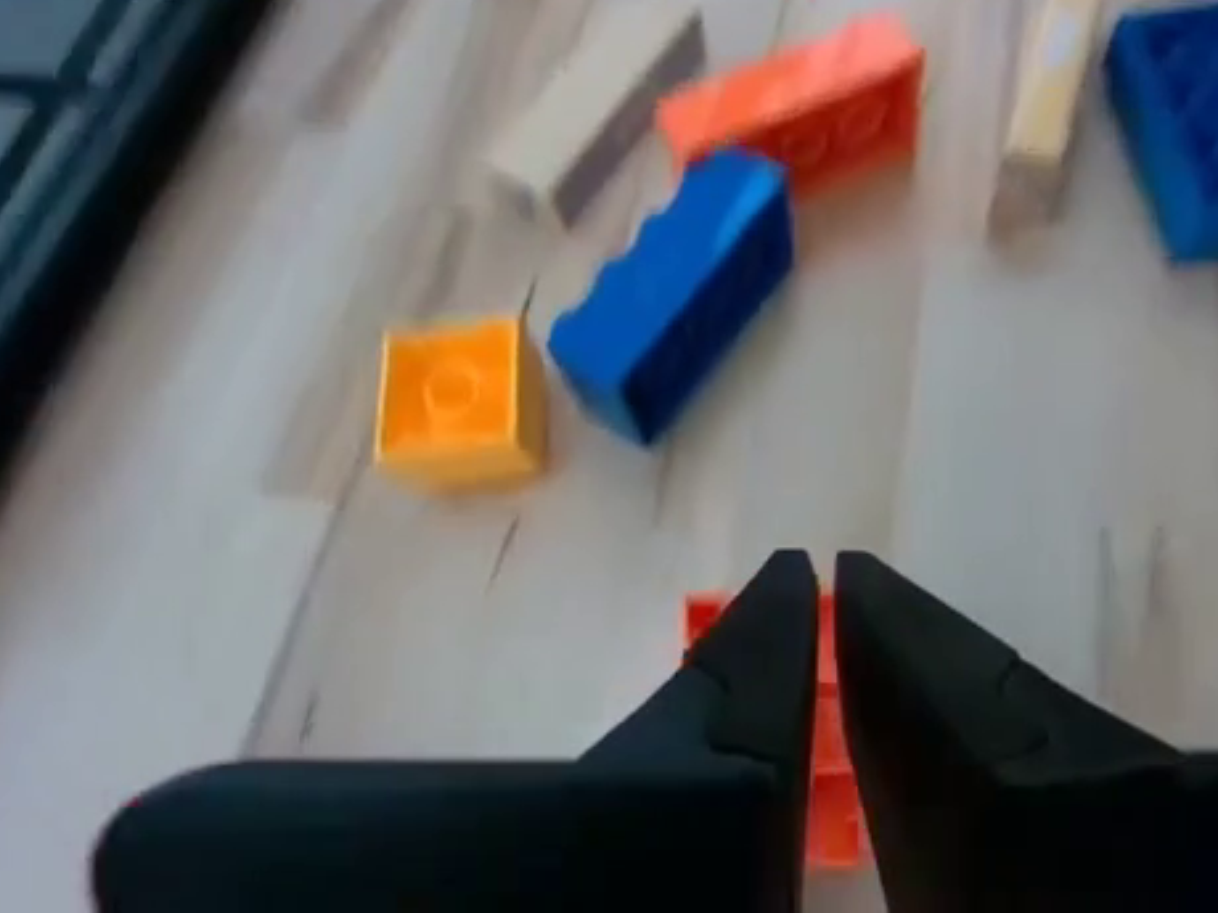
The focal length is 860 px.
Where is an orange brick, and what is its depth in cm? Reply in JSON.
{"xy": [816, 107], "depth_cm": 20.6}
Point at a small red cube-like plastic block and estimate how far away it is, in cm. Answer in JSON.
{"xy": [840, 837], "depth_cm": 15.7}
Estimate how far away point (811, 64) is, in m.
0.21
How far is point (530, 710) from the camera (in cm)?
18.3
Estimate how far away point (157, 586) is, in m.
0.20
